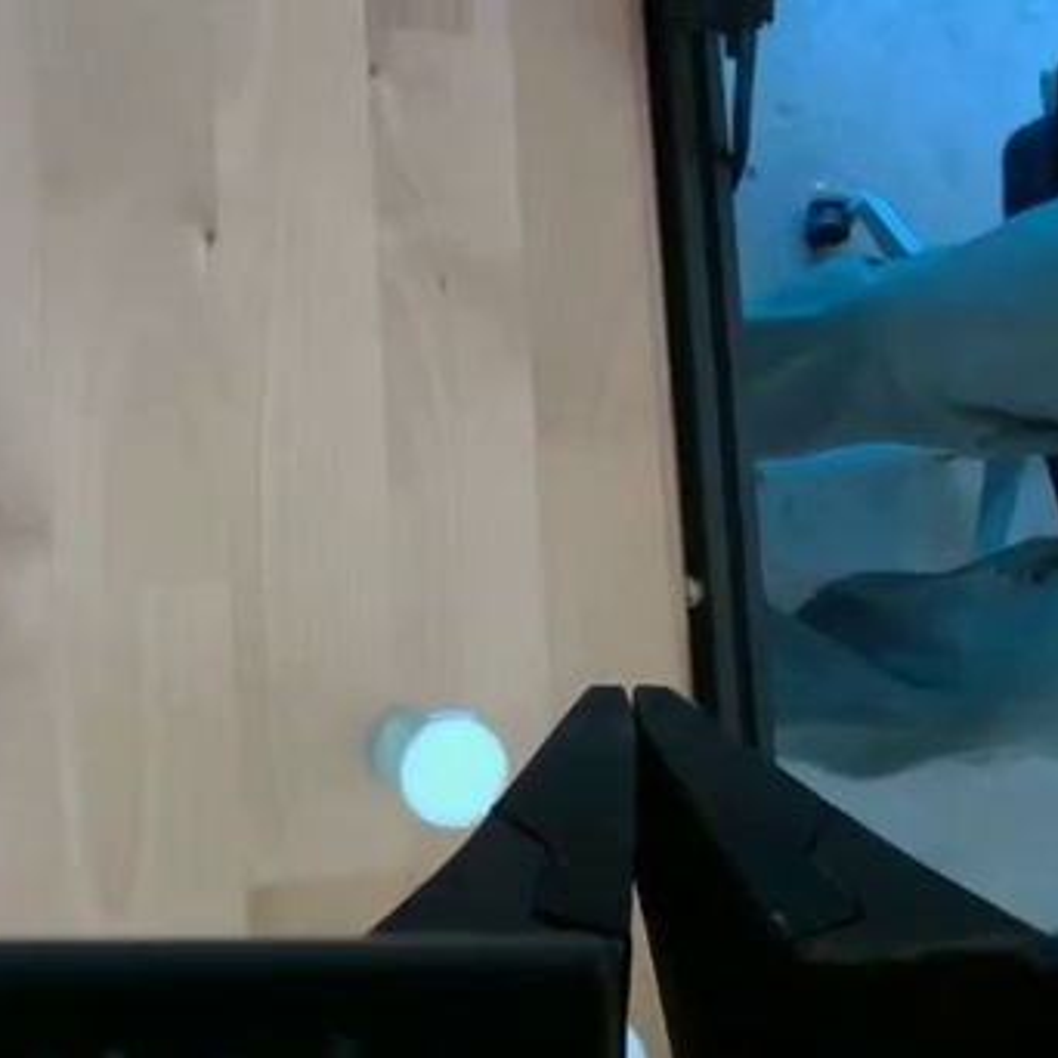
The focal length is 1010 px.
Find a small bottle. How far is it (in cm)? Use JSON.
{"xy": [434, 747], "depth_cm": 24.1}
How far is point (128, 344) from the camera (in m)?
0.284
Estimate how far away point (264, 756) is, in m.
0.287
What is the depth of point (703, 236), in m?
0.344
